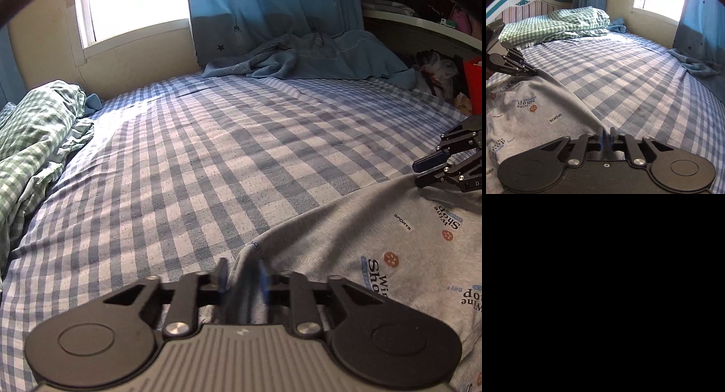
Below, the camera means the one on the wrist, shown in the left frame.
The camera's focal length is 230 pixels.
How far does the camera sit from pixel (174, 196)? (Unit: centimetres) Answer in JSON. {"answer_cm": 26}
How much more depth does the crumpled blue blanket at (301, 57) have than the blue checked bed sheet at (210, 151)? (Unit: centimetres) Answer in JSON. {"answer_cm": 42}
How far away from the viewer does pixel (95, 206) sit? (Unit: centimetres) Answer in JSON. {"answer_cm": 26}
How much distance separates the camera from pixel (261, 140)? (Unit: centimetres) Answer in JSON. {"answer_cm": 33}
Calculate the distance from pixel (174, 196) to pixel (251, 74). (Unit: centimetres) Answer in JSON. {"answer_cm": 64}
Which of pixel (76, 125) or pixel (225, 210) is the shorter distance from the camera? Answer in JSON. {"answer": "pixel (225, 210)"}
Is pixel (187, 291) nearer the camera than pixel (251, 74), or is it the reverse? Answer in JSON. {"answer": "pixel (187, 291)"}
